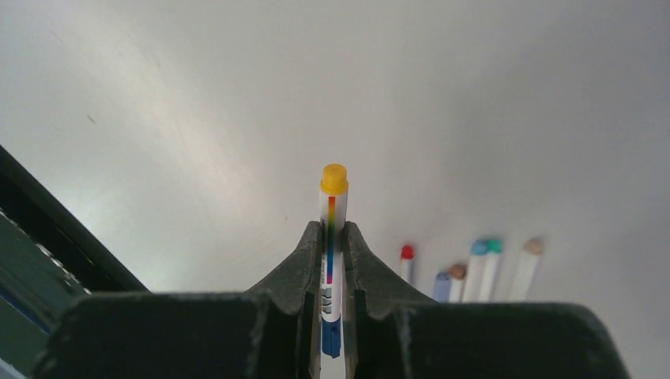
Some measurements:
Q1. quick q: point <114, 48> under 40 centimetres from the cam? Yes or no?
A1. Yes

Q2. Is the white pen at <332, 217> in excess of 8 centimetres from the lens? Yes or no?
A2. Yes

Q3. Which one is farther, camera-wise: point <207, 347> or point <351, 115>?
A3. Point <351, 115>, it's more distant.

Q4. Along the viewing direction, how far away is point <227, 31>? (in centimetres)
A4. Around 21.9 centimetres.

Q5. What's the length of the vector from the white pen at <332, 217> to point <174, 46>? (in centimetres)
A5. I'd say 17.6 centimetres.

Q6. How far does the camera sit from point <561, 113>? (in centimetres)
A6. Maybe 23.4 centimetres.

